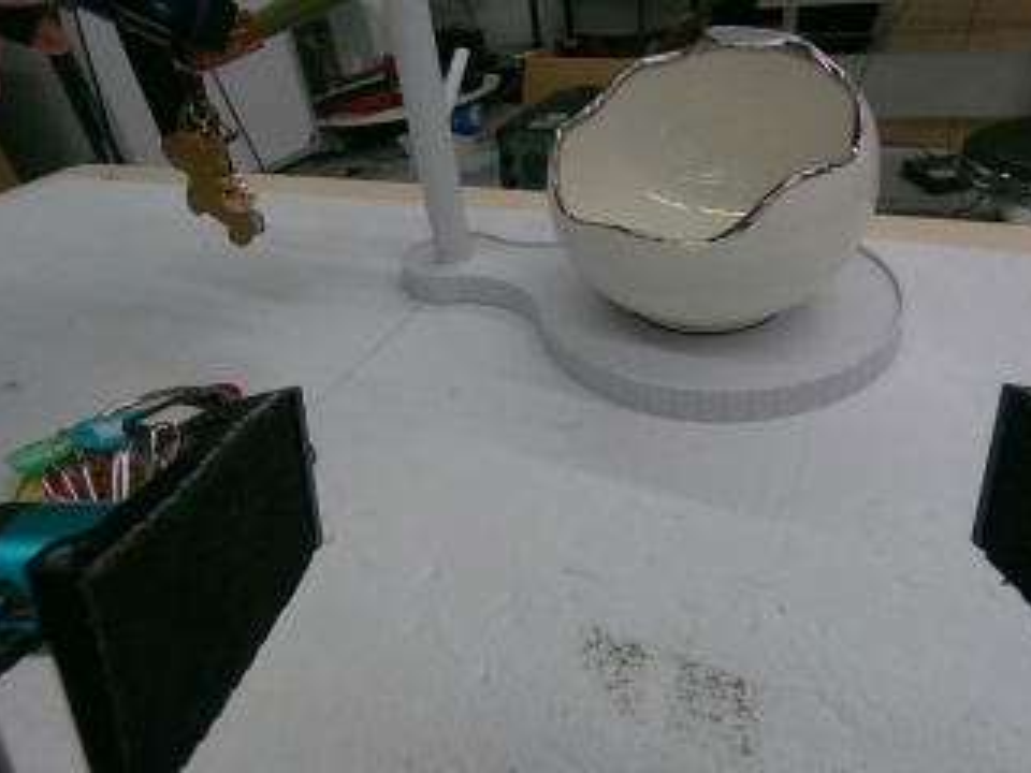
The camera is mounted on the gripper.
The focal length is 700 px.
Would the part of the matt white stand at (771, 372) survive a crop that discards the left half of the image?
Yes.
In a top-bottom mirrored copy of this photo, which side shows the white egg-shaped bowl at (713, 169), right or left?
Right.
